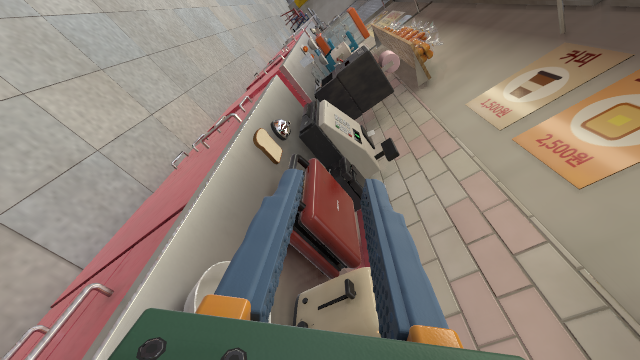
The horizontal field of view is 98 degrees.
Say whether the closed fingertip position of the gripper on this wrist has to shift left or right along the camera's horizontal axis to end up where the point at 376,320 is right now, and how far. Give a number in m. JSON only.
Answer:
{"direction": "right", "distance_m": 0.089}

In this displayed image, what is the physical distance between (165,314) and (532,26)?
7.356 feet

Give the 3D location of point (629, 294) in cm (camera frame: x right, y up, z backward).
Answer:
(68.3, -25.3, -62.0)

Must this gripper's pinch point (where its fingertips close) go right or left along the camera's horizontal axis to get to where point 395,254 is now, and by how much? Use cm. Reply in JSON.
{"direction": "right", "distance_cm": 2.0}

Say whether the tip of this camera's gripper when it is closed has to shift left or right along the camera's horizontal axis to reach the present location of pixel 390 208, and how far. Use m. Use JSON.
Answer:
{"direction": "right", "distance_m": 0.026}

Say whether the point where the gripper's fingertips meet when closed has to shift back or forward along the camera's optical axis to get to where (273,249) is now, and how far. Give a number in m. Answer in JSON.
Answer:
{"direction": "back", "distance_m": 0.071}

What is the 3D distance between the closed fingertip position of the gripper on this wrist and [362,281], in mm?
431

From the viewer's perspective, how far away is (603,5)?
137.2 cm

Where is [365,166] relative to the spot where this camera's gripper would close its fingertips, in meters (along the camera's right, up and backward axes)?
(0.204, 0.067, -1.136)

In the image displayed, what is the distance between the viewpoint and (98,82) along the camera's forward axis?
1582mm

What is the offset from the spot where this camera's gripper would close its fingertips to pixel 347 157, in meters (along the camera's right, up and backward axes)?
(0.118, 0.106, -1.112)

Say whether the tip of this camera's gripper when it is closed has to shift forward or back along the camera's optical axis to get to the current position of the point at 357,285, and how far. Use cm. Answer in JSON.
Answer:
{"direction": "forward", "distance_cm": 37.6}

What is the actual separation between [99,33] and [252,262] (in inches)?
94.20

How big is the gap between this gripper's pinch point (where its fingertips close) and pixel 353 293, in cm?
40.6

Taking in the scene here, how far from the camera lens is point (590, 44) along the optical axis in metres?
1.241

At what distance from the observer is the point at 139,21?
2220mm

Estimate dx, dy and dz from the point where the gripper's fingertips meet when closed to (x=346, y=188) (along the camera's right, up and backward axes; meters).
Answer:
(0.098, -0.030, -0.948)

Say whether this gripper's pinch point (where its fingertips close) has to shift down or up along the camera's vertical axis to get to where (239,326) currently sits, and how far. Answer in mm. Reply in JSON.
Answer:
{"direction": "down", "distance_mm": 26}

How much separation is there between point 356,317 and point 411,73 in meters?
2.261

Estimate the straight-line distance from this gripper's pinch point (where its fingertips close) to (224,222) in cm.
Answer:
46.3
